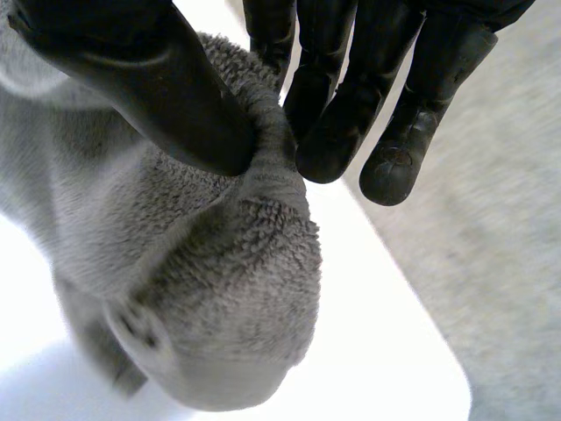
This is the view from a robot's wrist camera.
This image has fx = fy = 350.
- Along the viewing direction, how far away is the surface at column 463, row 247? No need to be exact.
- approx. 617mm
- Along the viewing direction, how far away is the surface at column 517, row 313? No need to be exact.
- approx. 585mm
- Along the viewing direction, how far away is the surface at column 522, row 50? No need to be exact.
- approx. 518mm
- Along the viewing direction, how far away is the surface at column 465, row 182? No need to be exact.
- approx. 595mm
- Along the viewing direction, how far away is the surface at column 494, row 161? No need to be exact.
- approx. 565mm
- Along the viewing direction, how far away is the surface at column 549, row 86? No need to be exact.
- approx. 508mm
